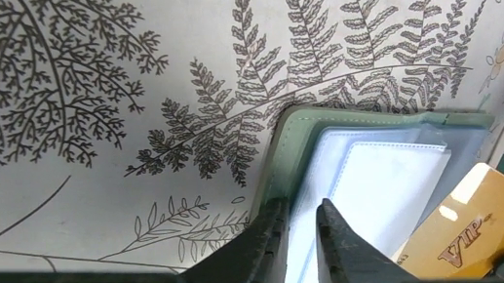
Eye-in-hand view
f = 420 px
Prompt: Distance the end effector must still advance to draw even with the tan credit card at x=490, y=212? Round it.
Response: The tan credit card at x=490, y=212: 0.02 m.

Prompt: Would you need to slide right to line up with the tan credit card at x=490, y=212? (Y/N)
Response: Y.

